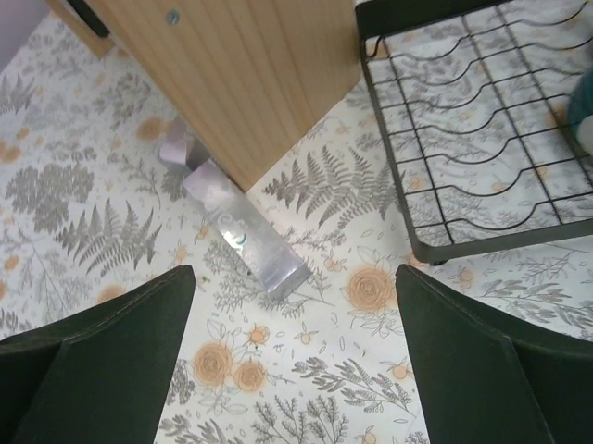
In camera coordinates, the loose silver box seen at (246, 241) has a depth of 14.1 inches.
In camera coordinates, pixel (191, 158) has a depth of 16.5 inches.
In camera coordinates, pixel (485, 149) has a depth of 14.7 inches.
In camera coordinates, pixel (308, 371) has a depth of 13.2 inches.
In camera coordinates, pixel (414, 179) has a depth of 14.9 inches.
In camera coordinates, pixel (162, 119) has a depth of 19.7 inches.
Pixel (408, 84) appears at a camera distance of 16.4 inches.
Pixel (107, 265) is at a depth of 17.0 inches.
